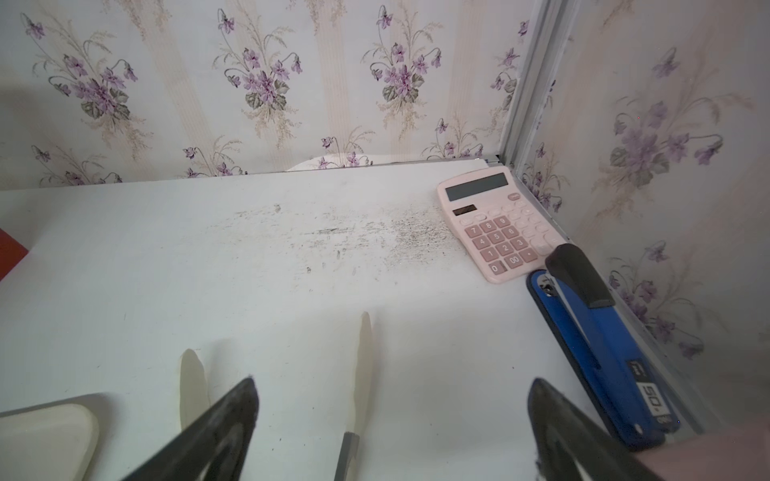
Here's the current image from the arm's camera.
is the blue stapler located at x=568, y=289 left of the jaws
Nope.
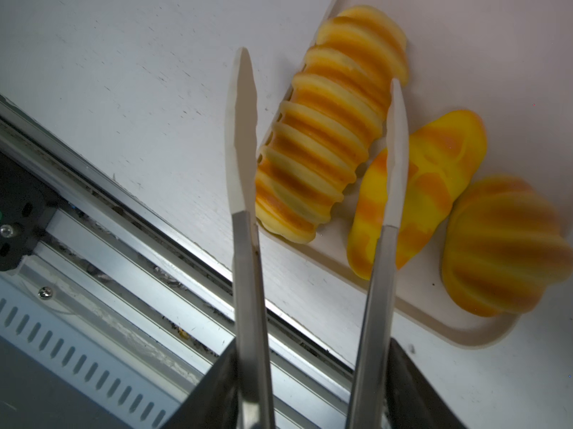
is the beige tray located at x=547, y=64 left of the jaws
Nope.
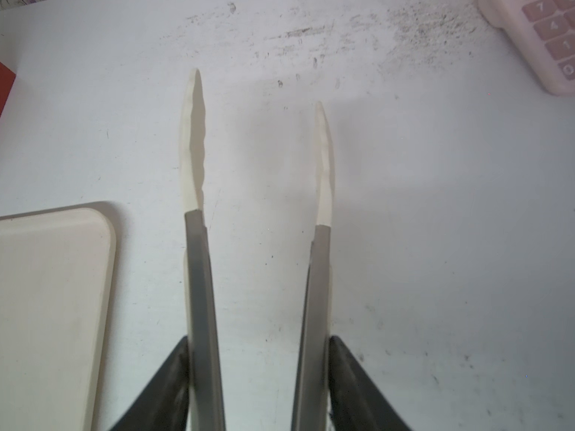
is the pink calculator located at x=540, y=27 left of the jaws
Nope.
